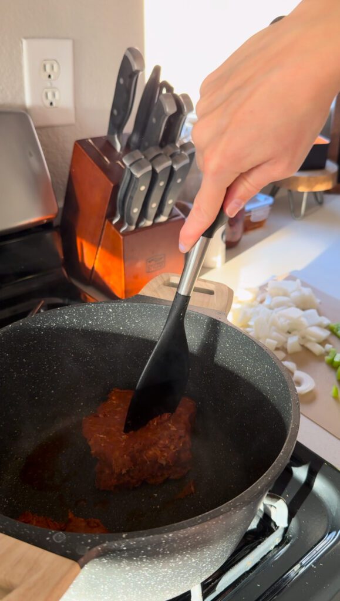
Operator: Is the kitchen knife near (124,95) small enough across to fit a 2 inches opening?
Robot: yep
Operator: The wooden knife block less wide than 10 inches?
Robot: yep
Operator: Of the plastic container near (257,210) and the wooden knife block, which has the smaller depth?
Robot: wooden knife block
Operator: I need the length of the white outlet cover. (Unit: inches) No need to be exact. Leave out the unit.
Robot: 4
